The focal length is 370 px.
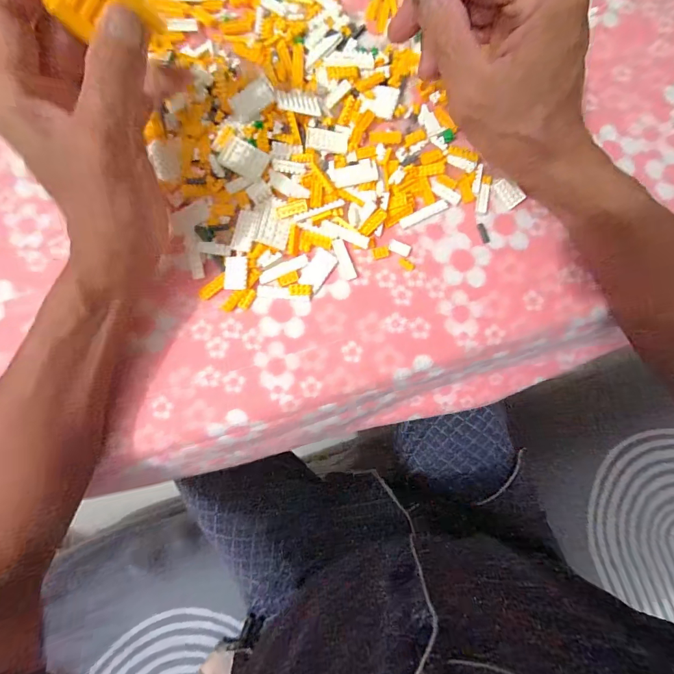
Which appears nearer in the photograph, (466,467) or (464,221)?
(464,221)

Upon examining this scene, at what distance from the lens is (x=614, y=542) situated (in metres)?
0.532

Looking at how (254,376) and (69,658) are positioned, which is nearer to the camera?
(254,376)

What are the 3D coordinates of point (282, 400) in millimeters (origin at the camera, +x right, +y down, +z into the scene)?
(-41, 47, 277)

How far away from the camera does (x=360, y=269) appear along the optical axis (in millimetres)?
286

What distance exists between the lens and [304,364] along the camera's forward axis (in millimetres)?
277

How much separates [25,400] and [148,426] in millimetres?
76

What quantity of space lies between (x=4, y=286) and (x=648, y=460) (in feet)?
2.434

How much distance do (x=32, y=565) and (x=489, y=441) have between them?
428 millimetres

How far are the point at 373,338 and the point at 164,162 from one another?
208 millimetres

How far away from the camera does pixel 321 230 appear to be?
0.284 m

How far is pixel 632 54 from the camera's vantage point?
31.1 centimetres

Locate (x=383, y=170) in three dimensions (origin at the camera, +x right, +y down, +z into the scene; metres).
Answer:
(0.035, -0.127, 0.283)

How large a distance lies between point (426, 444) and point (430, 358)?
23.1 centimetres

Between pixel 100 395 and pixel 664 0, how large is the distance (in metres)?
0.542

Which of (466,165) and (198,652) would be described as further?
(198,652)

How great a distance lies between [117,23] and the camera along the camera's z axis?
17.4 cm

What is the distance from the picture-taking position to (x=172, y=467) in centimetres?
29.8

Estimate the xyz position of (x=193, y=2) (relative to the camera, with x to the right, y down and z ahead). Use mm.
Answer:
(-117, -274, 304)

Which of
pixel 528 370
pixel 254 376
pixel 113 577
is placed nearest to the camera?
pixel 254 376

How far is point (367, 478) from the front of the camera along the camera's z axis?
0.464m

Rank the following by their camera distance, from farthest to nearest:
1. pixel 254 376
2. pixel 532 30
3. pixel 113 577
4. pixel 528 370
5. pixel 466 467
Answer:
pixel 113 577 > pixel 466 467 > pixel 528 370 > pixel 254 376 > pixel 532 30

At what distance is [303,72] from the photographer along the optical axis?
0.967 ft
